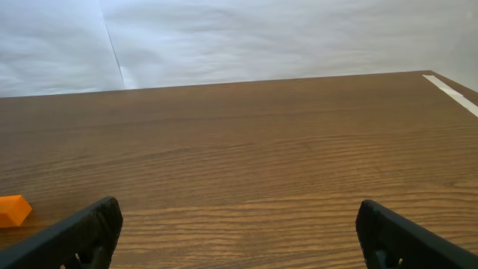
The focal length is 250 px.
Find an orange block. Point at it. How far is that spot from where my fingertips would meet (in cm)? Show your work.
Where the fingertips would meet: pixel (238, 212), depth ≈ 9.9 cm
Orange block: pixel (11, 211), depth ≈ 28.2 cm
Forward = object depth - fingertip depth = 28.2 - 9.9 = 18.3 cm
Right of the fingertips ≈ -26.3 cm
Down from the fingertips ≈ 5.5 cm
Total distance = √(forward² + right² + down²) = √(18.3² + (-26.3)² + 5.5²) = 32.5 cm
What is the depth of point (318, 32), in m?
0.568
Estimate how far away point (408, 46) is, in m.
0.606
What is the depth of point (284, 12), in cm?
53.8
